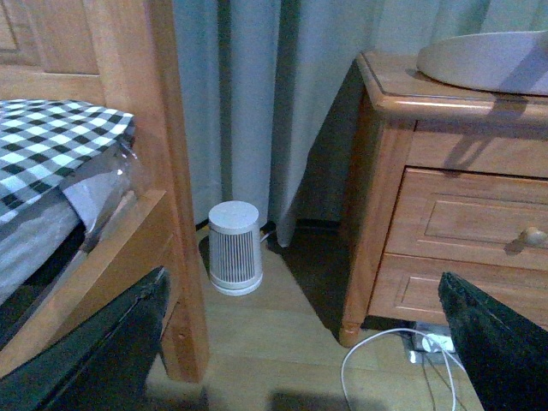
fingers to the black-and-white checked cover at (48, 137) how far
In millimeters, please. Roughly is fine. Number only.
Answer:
264
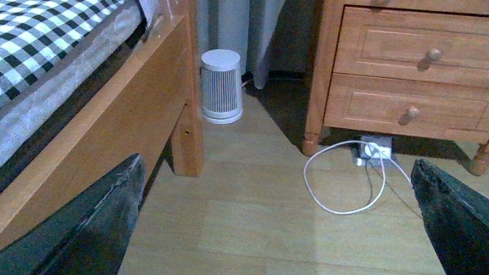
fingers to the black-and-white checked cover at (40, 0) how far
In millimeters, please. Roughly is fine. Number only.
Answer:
324
